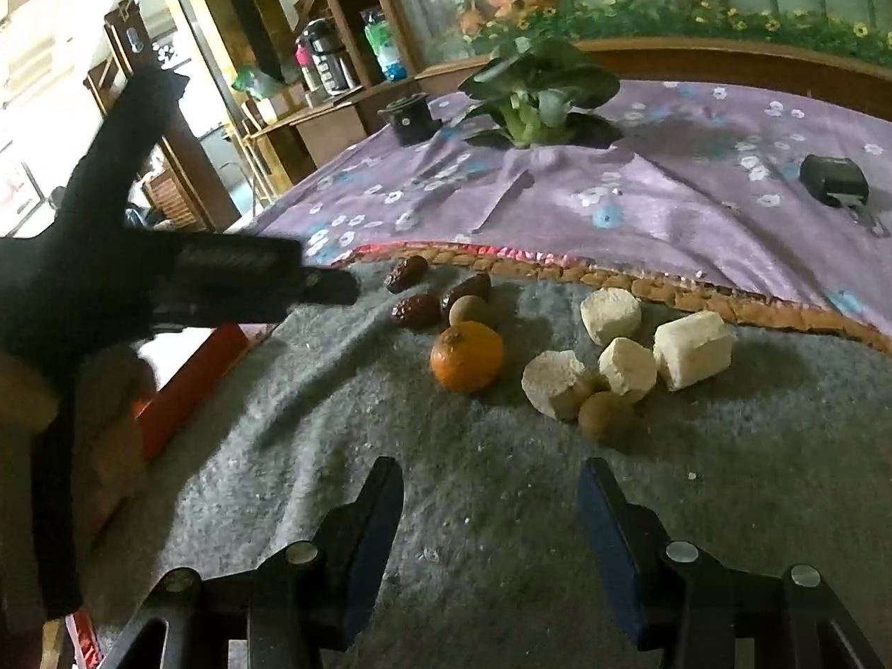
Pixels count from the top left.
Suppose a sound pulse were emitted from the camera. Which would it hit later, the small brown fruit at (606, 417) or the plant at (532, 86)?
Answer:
the plant
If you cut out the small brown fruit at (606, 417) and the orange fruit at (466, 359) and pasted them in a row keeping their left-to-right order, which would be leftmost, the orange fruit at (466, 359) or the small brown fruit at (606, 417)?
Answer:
the orange fruit
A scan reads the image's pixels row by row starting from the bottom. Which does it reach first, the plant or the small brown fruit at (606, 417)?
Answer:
the small brown fruit
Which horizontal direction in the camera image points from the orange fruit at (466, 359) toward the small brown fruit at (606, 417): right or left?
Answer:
right
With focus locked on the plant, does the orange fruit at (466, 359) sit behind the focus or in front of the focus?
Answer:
in front of the focus
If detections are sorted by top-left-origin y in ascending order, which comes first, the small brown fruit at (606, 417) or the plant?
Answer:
the plant
